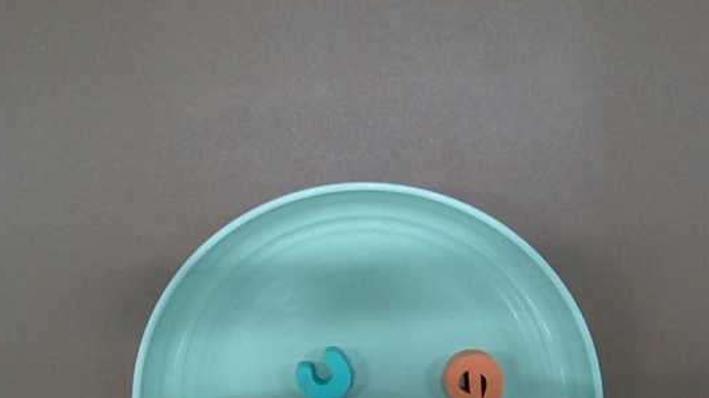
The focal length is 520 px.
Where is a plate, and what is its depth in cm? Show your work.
Location: (395, 274)
Edge pixels: (134, 385), (600, 385)
Apparent size = 600 - 134 = 466 px
Real size: about 19.4 cm
Distance = focal length * real size / apparent size = 520 * 19.4 / 466 = 21.6 cm
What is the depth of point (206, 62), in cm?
22.5
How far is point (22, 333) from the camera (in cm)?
24.4
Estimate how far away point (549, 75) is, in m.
0.22
